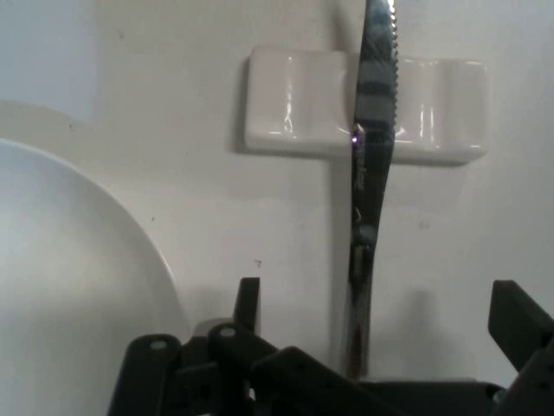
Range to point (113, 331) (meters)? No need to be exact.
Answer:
Somewhere near 0.22 m.
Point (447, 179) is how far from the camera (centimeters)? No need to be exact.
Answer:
23 cm from the camera.
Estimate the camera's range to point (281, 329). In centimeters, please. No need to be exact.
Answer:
Estimated at 23 cm.
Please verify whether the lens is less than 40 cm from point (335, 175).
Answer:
Yes
